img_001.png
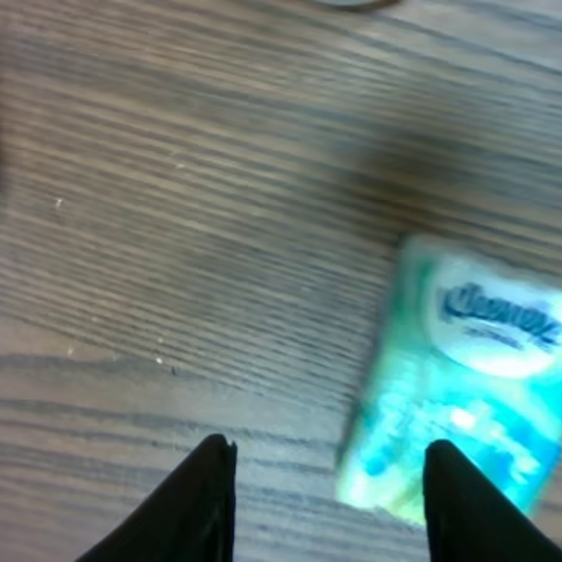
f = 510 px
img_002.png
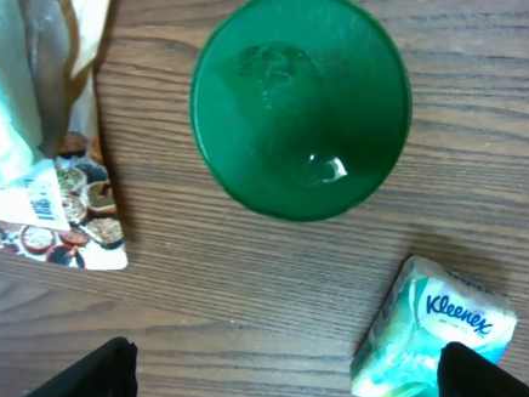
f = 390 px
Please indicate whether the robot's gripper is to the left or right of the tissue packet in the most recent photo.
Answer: left
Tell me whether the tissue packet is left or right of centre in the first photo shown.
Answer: right
